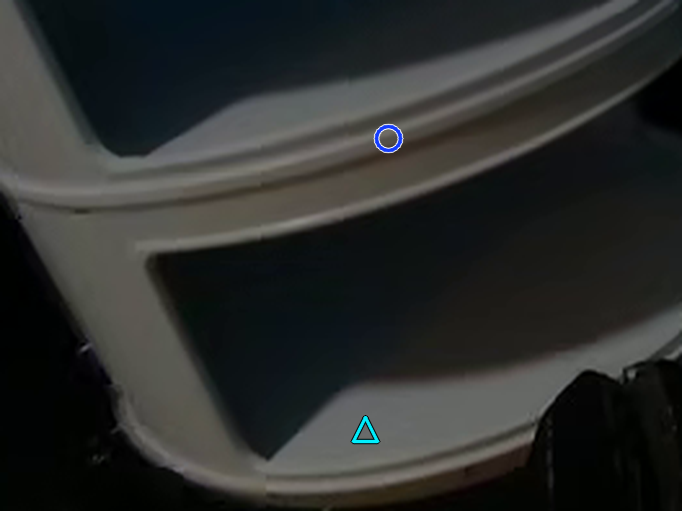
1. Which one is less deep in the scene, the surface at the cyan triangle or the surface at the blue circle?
The surface at the blue circle
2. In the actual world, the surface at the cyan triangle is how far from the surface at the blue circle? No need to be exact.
~4 inches
